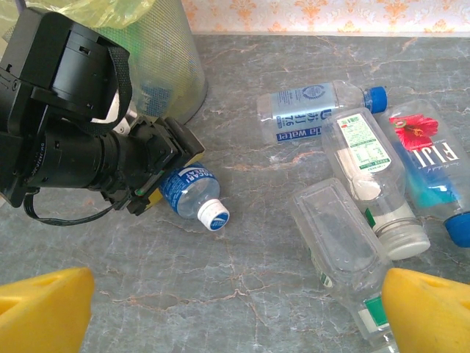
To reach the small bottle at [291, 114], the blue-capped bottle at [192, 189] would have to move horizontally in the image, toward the right.
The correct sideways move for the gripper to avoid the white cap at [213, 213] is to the right.
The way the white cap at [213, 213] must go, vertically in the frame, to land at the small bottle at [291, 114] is up.
